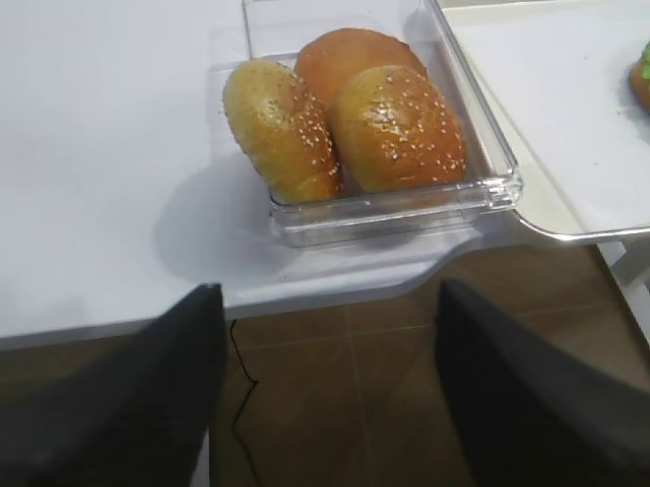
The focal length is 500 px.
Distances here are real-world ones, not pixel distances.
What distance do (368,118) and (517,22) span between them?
26.2cm

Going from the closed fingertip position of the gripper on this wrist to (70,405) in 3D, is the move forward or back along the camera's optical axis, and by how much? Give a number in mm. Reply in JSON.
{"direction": "back", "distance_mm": 54}

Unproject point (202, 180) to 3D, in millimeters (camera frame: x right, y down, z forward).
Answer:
(-80, -26, 323)

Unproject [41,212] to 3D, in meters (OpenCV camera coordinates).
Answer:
(-0.175, -0.005, 0.309)

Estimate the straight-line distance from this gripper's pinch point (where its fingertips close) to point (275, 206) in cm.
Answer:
12.9

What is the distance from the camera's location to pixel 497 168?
27.3cm

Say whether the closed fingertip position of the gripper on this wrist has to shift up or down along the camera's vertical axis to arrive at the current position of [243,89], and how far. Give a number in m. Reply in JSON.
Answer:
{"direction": "up", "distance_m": 0.089}

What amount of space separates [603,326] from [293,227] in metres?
1.042

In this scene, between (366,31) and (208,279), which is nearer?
(208,279)

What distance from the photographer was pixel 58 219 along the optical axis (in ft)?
1.000

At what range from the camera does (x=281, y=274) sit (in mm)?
277

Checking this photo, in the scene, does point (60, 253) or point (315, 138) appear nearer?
point (315, 138)

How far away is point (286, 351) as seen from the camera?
1.064m

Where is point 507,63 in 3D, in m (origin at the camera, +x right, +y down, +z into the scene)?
(0.143, -0.124, 0.395)

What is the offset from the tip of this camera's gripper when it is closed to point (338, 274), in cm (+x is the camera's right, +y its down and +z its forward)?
(0.6, 0.2, 15.4)

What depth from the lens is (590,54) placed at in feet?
1.301

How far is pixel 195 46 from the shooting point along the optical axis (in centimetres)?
40.9

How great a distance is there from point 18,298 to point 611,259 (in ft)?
3.947

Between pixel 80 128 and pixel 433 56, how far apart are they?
0.259 metres

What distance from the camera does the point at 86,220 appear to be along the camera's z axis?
0.304m

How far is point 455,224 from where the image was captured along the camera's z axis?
0.284 metres

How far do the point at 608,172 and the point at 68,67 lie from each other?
401 millimetres

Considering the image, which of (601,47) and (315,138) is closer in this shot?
(315,138)

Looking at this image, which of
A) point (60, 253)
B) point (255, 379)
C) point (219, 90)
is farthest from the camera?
point (255, 379)

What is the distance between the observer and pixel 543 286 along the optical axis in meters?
1.126

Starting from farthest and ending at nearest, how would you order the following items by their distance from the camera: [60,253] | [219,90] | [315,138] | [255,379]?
[255,379] → [219,90] → [60,253] → [315,138]

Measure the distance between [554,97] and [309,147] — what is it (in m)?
0.223
